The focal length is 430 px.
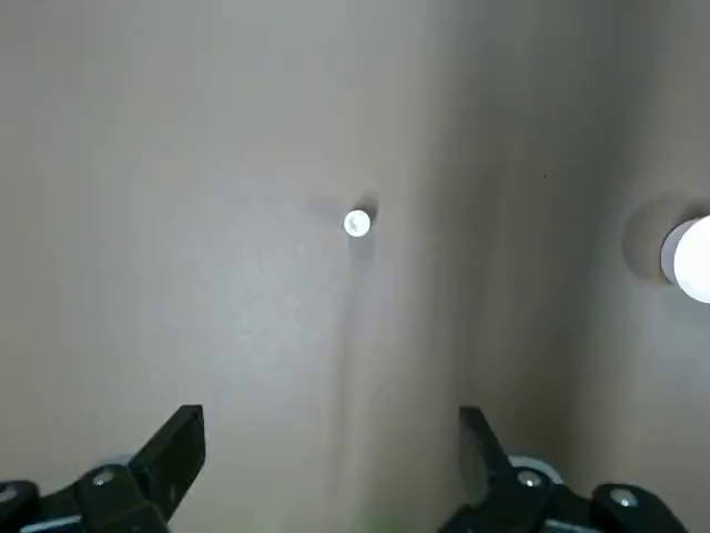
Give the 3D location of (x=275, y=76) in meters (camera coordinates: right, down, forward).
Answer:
(-0.108, -0.262, 0.570)

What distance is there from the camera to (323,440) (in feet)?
2.165

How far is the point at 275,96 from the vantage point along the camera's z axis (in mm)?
575

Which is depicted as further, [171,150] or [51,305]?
[51,305]

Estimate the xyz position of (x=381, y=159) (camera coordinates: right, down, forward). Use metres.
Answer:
(0.033, -0.154, 0.586)

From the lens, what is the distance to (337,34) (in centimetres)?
56.0

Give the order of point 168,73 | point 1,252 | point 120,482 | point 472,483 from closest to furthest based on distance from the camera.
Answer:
point 120,482, point 472,483, point 168,73, point 1,252

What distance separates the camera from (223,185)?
0.596m

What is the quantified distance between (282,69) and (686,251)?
57.7 cm

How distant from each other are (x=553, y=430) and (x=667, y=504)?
22.4 cm

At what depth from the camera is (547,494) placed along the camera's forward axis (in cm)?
9.1

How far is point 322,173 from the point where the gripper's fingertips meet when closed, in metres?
0.475

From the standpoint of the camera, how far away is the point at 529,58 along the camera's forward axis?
1.836 ft

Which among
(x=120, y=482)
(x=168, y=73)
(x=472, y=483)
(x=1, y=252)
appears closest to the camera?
(x=120, y=482)

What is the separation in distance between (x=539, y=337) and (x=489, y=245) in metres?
0.155

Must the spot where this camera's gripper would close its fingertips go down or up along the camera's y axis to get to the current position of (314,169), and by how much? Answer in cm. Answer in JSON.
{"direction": "up", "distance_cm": 19.2}

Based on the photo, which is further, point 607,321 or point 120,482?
point 607,321

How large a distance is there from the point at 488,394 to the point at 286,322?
319 mm

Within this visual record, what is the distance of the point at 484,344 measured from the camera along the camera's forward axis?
24.72 inches

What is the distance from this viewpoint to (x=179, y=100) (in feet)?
1.896

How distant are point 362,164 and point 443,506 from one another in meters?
0.540

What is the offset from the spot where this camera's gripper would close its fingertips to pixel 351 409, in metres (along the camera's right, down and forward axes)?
(-0.001, 0.156, 0.494)

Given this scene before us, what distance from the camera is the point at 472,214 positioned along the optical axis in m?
0.596

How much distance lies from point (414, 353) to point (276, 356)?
0.203 meters

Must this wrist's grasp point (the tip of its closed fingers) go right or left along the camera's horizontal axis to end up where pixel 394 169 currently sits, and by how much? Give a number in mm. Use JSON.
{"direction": "right", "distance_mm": 59}

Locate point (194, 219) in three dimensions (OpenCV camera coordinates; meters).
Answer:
(-0.228, -0.075, 0.605)

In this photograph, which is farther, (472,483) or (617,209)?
(617,209)
